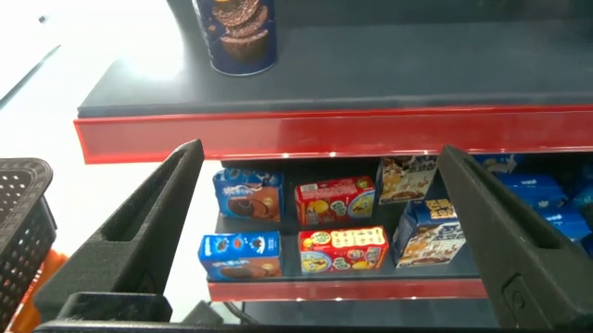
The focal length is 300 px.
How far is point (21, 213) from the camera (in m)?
0.253
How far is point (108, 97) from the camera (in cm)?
25.1
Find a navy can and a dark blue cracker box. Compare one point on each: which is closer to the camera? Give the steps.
Navy can: at (237, 21), depth ≈ 24.0 cm
Dark blue cracker box: at (239, 255), depth ≈ 48.8 cm
Comparison: 24.0 < 48.8
Closer to the camera: navy can
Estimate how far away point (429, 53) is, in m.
0.293
